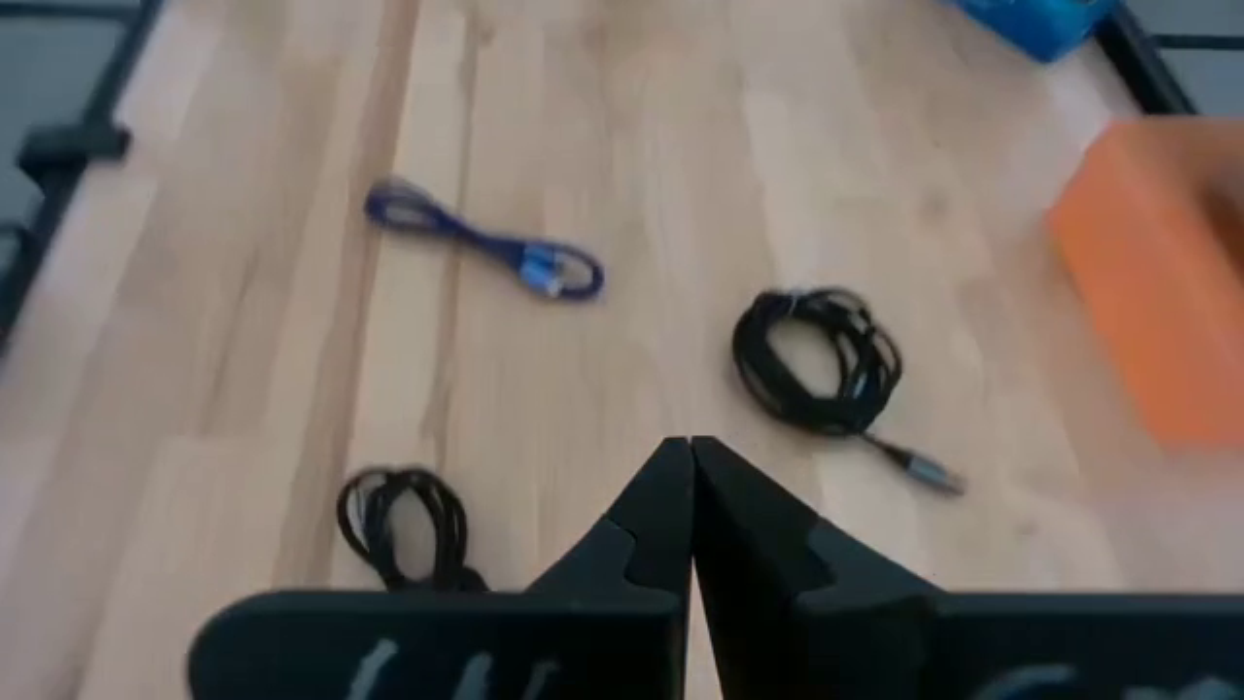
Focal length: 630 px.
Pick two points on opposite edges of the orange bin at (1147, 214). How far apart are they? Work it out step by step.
True span ≈ 17.2 cm
Edges: (1145, 119), (1145, 422)
Span in pixels = 422 - 119 = 303 px
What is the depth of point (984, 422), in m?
0.333
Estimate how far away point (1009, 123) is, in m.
0.446
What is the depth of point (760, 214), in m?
0.393
